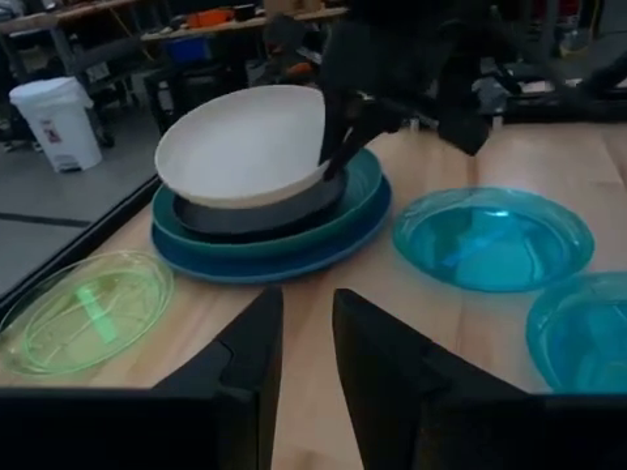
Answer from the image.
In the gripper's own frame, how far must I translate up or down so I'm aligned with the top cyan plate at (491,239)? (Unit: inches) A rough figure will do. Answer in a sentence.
In the tool frame, the vertical correction needed to align with the top cyan plate at (491,239) is 3 inches down.
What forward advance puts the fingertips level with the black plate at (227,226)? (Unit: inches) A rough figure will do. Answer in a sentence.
In the pointing direction, the distance still to close between the jaws and the black plate at (227,226) is 11 inches.
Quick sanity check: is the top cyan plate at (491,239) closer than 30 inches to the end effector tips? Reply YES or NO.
YES
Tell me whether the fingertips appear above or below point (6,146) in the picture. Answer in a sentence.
The fingertips appear below point (6,146) in the picture.
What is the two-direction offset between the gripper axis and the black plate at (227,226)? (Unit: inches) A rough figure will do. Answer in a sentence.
In the tool frame, pointing the fingers straight at the black plate at (227,226) calls for a shift of 2 inches to the left and 3 inches down.
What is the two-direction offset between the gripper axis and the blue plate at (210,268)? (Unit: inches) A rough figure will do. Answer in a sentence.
In the end effector's frame, pointing the fingers straight at the blue plate at (210,268) calls for a shift of 3 inches to the left and 4 inches down.
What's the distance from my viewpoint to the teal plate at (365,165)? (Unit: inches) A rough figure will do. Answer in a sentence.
Looking through the camera, the teal plate at (365,165) is about 18 inches away.
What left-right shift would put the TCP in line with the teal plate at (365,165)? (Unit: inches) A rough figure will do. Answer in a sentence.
With respect to the gripper tips, the lateral displacement of the teal plate at (365,165) is 3 inches to the right.
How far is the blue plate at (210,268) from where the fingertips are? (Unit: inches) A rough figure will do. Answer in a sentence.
The blue plate at (210,268) sits 11 inches from the gripper's fingertips.
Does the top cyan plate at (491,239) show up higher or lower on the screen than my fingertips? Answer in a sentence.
In the camera image, the top cyan plate at (491,239) appears higher than the fingertips.
